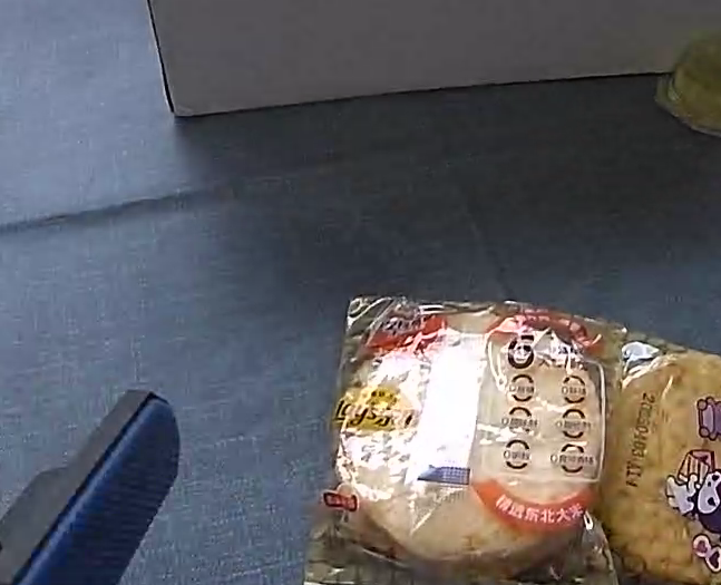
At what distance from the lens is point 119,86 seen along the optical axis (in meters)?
0.27

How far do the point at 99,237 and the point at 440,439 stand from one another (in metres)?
0.14

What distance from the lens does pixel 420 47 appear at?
0.25m

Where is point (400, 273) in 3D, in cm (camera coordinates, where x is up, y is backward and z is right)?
(0.6, -23.0, 1.3)

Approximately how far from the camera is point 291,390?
20.9 cm

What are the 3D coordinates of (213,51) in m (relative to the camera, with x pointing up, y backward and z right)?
(0.085, -0.235, -0.055)

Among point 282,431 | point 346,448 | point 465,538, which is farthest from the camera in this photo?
point 282,431

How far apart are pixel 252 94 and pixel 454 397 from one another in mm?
144

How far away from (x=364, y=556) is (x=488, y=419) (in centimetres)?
5.0

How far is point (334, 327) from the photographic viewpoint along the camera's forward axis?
0.22 m

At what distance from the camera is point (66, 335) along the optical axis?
21.3cm

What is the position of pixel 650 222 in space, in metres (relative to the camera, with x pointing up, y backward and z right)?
(0.025, -0.243, 0.109)

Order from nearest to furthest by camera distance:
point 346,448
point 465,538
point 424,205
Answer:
point 465,538 → point 346,448 → point 424,205

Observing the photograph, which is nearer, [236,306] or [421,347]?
[421,347]

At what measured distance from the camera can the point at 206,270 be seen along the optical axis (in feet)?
0.75

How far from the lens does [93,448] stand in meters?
0.10

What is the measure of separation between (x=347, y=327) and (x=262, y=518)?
65 mm

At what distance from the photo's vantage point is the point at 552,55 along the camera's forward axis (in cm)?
26.3

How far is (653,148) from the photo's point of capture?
0.26 m

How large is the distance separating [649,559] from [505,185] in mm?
143

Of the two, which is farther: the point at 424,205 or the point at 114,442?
the point at 424,205

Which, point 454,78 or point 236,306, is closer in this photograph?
point 236,306

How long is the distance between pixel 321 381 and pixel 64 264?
10.0cm
